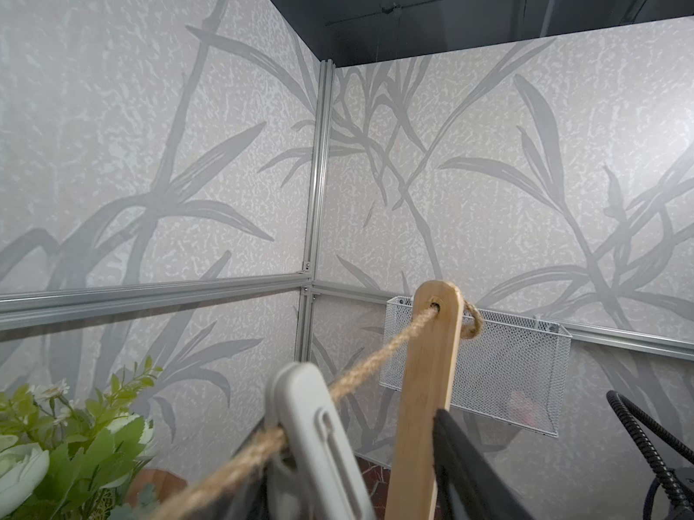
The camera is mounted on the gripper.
Q1. Is the spot at 70,99 nearer than 200 mm to the camera or not? Reply YES or NO.
A1. NO

Q2. Is the spot at 525,444 nearer than 300 mm to the camera or not? Reply YES or NO.
A2. NO

Q3. Is the spot at 247,292 nearer than 750 mm to the camera or not? Reply YES or NO.
A3. YES

Q4. Is the spot at 395,448 nearer than 89 mm to the camera or not? Reply YES or NO.
A4. NO

Q5. Is the spot at 72,282 nearer than 800 mm to the camera or not? Reply YES or NO.
A5. YES

Q6. Is the spot at 431,379 nearer than 110 mm to the camera or not? Reply YES or NO.
A6. NO

Q7. In this photo, does the spot at 47,383 lie less than 200 mm from the point the shot was taken from? Reply YES or NO.
A7. NO

Q8. Report the point-to-point distance between the spot at 395,448 and the spot at 47,383.
A8. 435 mm

